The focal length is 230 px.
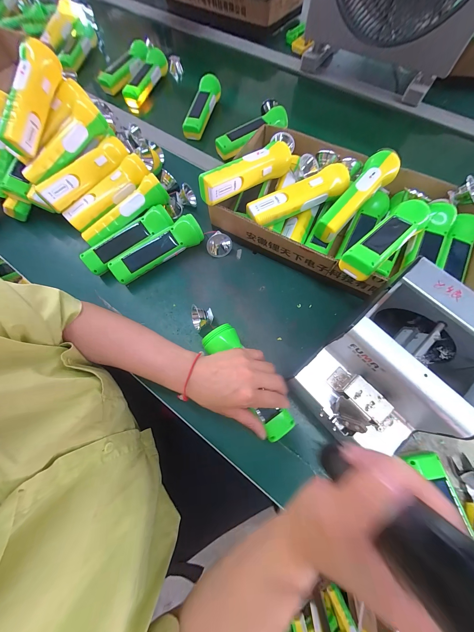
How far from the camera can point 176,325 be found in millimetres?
372

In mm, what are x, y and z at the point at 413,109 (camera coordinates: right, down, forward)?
(432, -506, 552)

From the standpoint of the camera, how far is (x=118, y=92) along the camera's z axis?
1.951ft

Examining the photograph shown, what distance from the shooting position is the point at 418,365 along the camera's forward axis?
19.7cm

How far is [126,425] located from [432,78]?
3.149 ft

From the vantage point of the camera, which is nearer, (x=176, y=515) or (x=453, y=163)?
(x=176, y=515)

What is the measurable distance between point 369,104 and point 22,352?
35.34 inches

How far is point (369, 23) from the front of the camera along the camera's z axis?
1.771 ft

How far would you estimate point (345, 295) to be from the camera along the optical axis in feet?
1.187

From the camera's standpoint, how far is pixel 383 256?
28.9cm

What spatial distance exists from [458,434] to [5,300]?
1.398 feet

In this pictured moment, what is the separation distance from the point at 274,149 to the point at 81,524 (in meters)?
0.509

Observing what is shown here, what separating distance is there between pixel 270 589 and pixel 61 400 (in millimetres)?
237

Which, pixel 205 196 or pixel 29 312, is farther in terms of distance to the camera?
pixel 205 196

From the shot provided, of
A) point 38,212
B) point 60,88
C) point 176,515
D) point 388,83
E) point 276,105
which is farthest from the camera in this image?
point 388,83

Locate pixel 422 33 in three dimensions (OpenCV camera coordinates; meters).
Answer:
(0.404, -0.613, 0.489)

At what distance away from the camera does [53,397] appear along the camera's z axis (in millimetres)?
214

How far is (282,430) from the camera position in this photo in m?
0.285

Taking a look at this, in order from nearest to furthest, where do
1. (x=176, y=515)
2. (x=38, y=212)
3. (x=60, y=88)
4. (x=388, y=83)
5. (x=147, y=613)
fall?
(x=147, y=613), (x=176, y=515), (x=60, y=88), (x=38, y=212), (x=388, y=83)

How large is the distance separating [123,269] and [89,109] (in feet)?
0.867

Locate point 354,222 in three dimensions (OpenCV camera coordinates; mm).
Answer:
(200, -160, 384)

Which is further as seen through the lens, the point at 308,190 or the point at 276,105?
the point at 276,105

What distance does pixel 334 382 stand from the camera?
0.256 m
